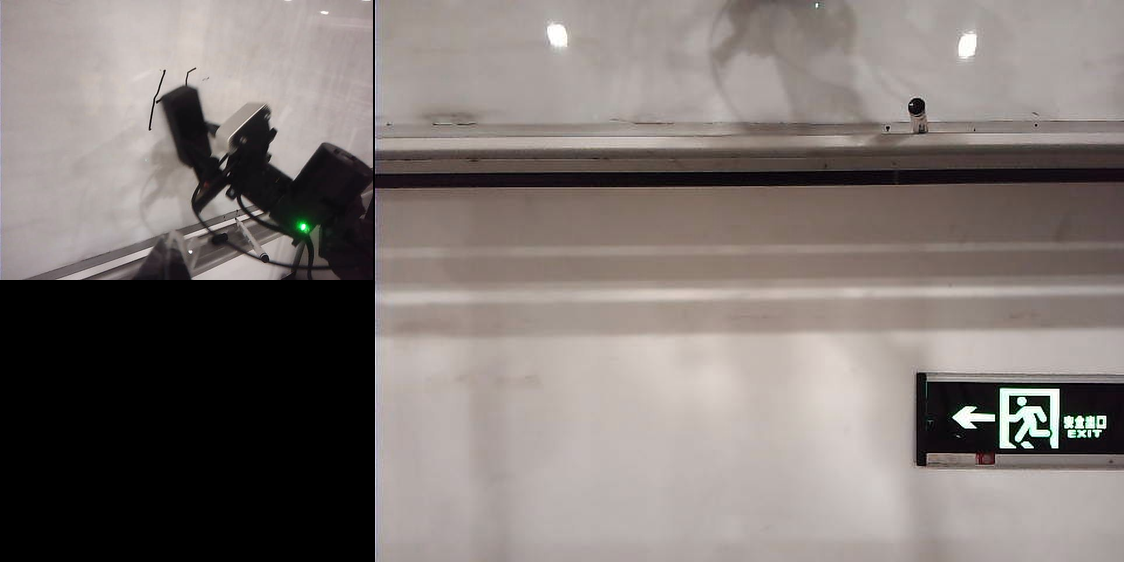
Relative to the jaws, the side-to-side position of the whiteboard at (69, 146) is 0.143m to the left.
Depth-wise, along the approach, the pale rail at (118, 260) lies in front of the fingers by 0.222m.
Looking down the gripper's axis, the fingertips are behind the whiteboard at (69, 146) by 0.219m.
